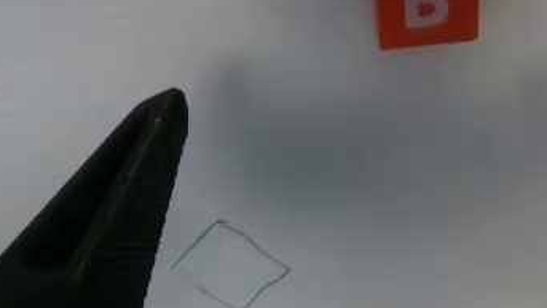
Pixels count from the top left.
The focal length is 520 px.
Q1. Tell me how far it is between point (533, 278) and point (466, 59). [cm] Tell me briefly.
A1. roughly 11.3 centimeters

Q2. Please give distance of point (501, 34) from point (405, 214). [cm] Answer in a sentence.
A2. The distance is about 8.1 centimeters.

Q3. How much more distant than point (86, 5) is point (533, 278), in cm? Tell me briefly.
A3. Around 4.9 centimeters, I think.

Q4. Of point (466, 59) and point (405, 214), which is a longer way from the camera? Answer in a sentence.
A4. The farther one is point (405, 214).

